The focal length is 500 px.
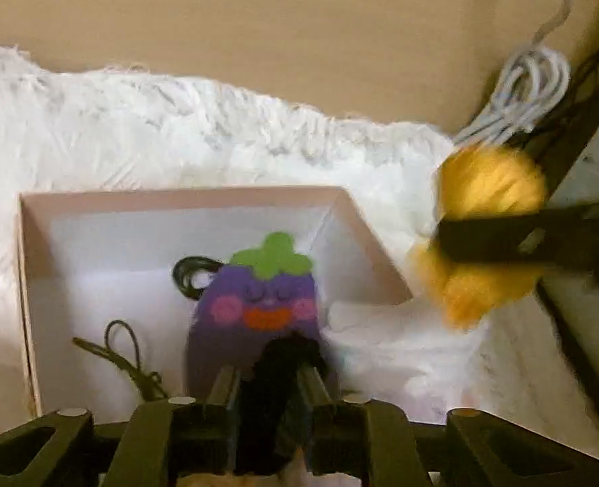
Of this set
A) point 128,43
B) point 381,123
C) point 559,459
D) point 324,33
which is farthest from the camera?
point 381,123

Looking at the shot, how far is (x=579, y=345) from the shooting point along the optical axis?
35.0cm

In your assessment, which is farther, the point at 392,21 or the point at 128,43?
the point at 392,21

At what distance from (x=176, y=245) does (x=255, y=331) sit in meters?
0.100

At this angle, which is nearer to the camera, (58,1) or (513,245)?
(513,245)

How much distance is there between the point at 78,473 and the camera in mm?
73

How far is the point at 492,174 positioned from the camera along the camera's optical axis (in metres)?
0.162

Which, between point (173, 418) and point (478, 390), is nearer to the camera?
point (173, 418)

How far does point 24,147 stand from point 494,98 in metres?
0.343

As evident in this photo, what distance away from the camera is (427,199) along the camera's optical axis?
0.404 meters

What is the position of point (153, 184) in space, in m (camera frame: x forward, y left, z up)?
(0.293, 0.088, 0.036)

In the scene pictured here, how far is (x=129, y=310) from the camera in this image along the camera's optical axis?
273mm

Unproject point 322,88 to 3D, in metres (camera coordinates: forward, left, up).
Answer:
(0.351, -0.017, 0.112)

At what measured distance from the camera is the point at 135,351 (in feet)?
0.837

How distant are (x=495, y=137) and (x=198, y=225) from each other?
25.4 centimetres

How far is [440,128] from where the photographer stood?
1.342 feet

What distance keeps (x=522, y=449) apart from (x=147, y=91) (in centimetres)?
29.4

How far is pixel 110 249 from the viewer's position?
10.61 inches

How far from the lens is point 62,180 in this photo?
255 mm

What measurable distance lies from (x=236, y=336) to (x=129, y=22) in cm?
20.2

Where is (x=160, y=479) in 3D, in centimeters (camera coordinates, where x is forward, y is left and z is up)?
(6.8, 2.1, -3.6)

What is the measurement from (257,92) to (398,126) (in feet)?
0.389

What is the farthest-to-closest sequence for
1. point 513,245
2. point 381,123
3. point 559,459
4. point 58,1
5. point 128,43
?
1. point 381,123
2. point 128,43
3. point 58,1
4. point 513,245
5. point 559,459
